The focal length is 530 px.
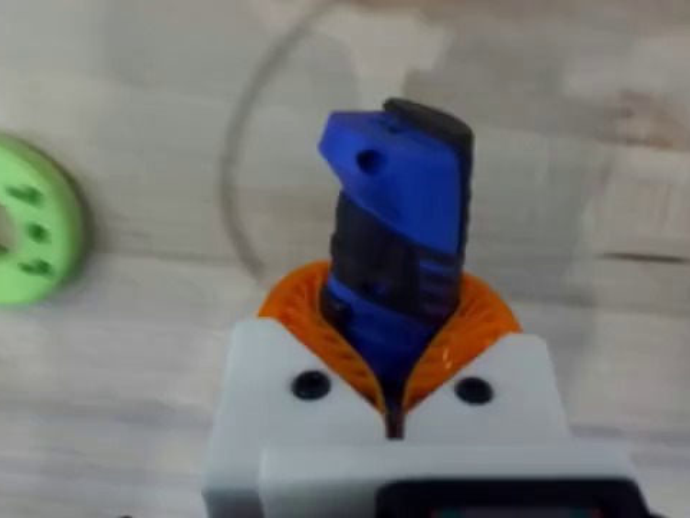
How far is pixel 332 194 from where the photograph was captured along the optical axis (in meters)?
0.29

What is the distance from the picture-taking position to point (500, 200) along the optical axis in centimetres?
28.4

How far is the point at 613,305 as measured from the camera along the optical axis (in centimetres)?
30.1

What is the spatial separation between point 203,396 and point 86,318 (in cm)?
8.4

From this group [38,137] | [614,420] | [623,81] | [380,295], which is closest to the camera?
[380,295]

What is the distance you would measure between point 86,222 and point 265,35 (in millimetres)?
144

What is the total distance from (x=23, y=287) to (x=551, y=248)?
29.2 centimetres

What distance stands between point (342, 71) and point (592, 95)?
129 mm

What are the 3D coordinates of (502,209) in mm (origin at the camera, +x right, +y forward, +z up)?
(87, 286, 27)

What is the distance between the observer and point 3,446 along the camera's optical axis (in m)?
0.36

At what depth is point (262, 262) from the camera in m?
0.31

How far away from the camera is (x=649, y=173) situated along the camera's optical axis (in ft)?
0.90

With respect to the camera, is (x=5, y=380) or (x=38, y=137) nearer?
(x=38, y=137)

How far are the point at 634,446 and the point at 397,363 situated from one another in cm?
24.9

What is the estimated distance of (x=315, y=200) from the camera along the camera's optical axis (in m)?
0.29

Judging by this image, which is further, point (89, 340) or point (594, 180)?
point (89, 340)

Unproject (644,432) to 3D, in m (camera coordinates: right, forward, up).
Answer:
(0.193, 0.327, -0.112)

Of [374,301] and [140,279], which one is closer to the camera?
[374,301]

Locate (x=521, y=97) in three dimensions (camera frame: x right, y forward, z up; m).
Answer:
(0.091, 0.265, 0.084)

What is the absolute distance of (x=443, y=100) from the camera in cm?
26.8

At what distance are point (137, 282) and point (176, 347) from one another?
4.6 cm

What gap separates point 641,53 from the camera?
0.831ft

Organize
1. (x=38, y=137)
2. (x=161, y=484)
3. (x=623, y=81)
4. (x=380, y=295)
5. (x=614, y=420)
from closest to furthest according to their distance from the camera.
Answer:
1. (x=380, y=295)
2. (x=623, y=81)
3. (x=38, y=137)
4. (x=614, y=420)
5. (x=161, y=484)
